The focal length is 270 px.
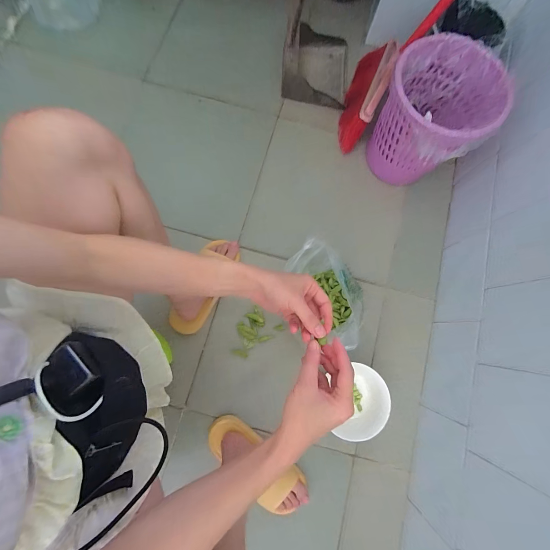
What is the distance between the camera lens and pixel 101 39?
758 millimetres

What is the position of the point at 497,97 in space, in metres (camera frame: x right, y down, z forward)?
(0.450, -0.359, 0.539)

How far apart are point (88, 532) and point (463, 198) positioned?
90.9 cm

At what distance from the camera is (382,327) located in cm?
67.3

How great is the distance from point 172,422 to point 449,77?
991 millimetres

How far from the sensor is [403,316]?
663 mm

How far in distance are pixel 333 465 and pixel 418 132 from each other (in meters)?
0.736

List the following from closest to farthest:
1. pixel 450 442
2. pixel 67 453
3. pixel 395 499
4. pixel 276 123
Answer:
pixel 67 453 < pixel 450 442 < pixel 395 499 < pixel 276 123

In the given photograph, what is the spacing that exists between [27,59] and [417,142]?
1.097 metres

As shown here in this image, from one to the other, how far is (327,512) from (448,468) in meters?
0.278

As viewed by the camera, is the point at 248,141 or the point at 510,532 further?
the point at 248,141

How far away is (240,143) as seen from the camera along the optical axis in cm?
76.9

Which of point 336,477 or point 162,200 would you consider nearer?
point 336,477

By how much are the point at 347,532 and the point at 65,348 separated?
2.146ft

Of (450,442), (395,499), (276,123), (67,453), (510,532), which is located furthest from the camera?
(276,123)

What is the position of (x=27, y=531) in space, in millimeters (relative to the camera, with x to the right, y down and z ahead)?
(-234, 242, 251)

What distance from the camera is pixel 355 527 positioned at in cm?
55.7

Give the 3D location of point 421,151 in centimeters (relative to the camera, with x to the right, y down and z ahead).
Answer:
(31.5, -26.7, 57.3)

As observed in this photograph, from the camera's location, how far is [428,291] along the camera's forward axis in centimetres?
66.3

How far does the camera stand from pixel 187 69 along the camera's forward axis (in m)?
0.847

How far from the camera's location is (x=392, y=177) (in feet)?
2.282

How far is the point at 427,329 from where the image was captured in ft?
2.116

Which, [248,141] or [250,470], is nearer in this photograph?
[250,470]
